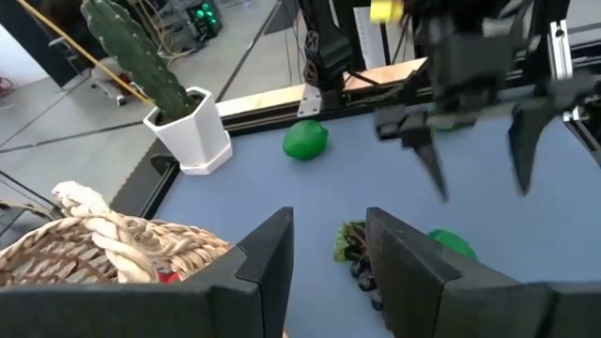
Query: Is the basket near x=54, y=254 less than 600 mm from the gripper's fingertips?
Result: Yes
